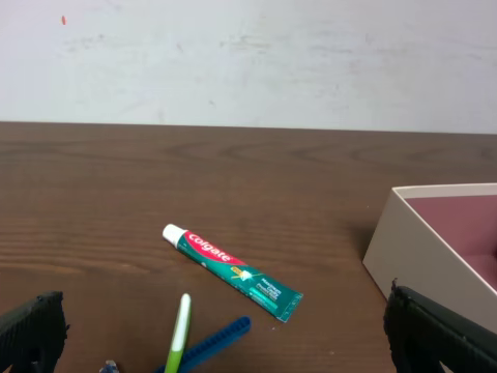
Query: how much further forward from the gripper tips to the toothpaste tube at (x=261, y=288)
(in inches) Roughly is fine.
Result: ~6 in
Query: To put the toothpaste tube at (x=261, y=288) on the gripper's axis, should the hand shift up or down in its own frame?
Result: down
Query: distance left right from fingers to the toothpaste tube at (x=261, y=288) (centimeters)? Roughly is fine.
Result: right by 4 cm
